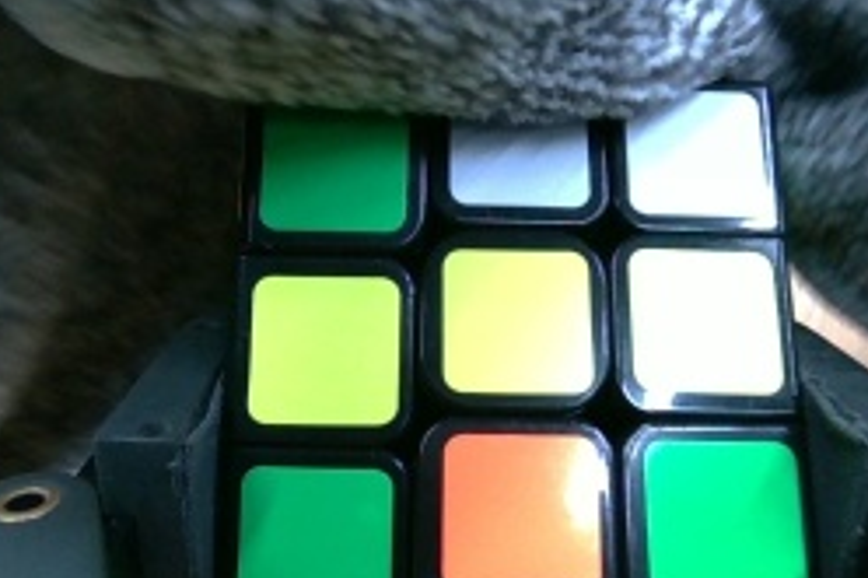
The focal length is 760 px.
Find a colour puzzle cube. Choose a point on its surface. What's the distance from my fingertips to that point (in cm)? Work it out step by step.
Where the fingertips would meet: at (473, 397), depth ~ 11.4 cm
Colour puzzle cube: at (516, 446), depth ~ 8.2 cm
Forward = object depth - fingertip depth = 8.2 - 11.4 = -3.2 cm
Right of the fingertips ~ 0.2 cm
Down from the fingertips ~ 0.3 cm
Straight-line distance = sqrt(forward**2 + right**2 + down**2) = sqrt((-3.2)**2 + 0.2**2 + 0.3**2) = 3.2 cm
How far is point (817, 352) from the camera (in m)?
0.091
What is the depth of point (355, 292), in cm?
8.5
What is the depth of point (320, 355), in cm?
8.4
